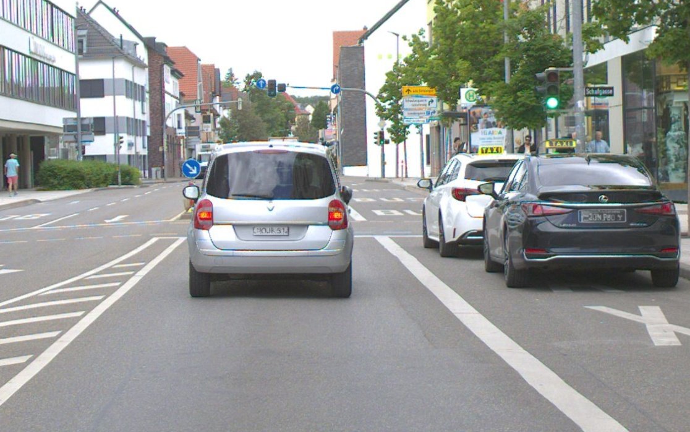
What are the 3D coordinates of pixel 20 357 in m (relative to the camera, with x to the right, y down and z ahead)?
(-2.25, 0.98, 14.72)

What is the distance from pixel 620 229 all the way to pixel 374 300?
2.82 metres

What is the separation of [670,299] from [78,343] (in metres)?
7.62

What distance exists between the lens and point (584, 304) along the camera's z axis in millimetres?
20667

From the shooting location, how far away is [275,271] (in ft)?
67.3

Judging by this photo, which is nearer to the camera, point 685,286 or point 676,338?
point 676,338

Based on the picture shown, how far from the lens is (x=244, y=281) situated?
69.1 ft

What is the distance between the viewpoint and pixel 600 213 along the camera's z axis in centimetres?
2184

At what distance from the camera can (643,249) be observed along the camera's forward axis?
71.7 feet

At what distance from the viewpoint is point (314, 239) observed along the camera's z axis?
20.4m

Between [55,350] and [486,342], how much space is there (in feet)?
11.1

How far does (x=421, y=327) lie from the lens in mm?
17599

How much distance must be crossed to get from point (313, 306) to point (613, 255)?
3.70m

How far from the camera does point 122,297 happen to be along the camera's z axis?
68.2 feet

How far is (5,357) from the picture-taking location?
48.6 ft

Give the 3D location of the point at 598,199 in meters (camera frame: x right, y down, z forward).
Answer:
(2.61, -0.17, 21.87)

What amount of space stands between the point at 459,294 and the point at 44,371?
842cm

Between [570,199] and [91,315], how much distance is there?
6008 mm

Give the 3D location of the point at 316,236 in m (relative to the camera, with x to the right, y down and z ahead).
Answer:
(-0.27, 0.19, 20.45)
